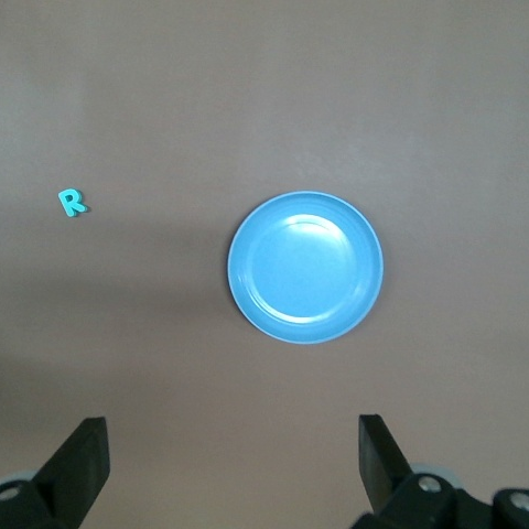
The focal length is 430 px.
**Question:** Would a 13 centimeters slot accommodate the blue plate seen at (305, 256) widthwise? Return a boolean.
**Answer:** false

